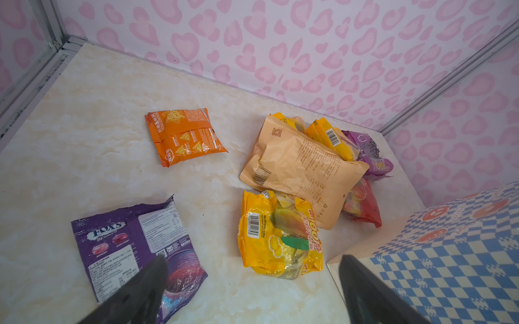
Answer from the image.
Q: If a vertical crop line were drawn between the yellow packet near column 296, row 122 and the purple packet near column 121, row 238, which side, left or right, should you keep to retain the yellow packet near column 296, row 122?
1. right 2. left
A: 1
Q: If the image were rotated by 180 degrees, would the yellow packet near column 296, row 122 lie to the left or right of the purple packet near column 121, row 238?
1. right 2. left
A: 2
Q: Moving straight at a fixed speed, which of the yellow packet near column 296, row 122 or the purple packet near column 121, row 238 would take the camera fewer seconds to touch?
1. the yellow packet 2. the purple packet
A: 2
